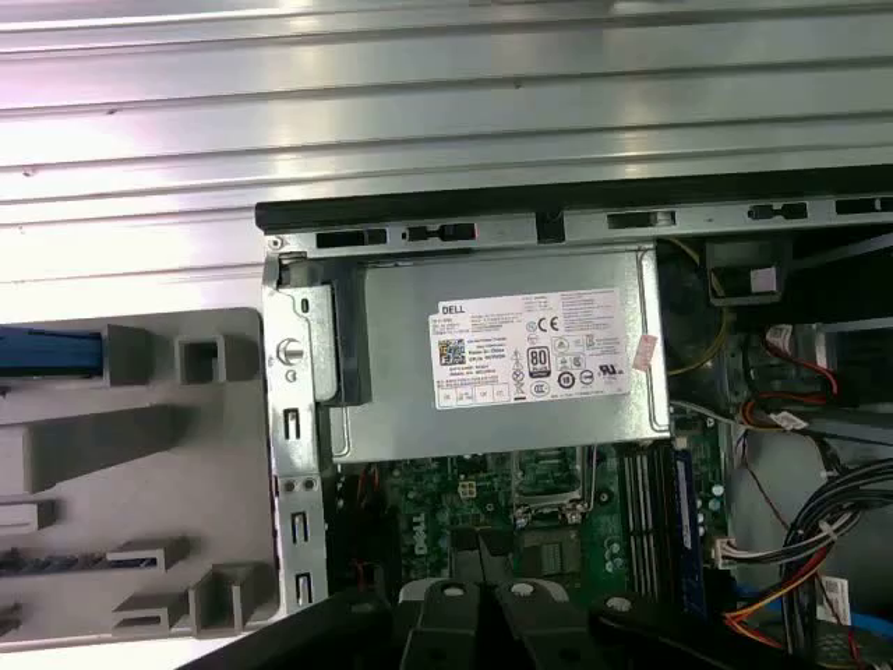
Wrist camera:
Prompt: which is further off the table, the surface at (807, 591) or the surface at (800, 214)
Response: The surface at (800, 214)

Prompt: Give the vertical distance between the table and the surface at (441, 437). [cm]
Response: 14.7 cm

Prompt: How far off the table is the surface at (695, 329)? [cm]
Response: 0.0 cm

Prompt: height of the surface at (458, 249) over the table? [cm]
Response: 15.8 cm

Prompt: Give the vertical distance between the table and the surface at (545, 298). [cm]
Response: 15.0 cm

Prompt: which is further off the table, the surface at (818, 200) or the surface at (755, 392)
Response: The surface at (818, 200)

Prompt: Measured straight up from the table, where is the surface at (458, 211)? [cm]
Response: 16.3 cm

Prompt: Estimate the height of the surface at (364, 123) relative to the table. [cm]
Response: 0.0 cm

